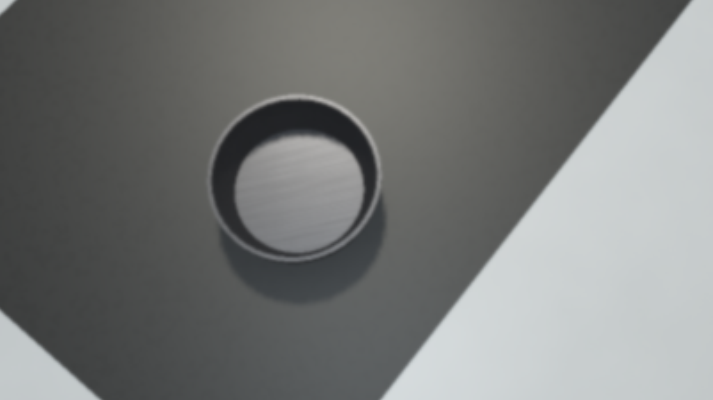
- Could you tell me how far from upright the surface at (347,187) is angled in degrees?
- 90°.
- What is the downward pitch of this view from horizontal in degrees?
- 74°.
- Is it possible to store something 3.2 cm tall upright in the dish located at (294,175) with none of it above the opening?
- No.
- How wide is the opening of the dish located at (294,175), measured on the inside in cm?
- 6.2 cm.
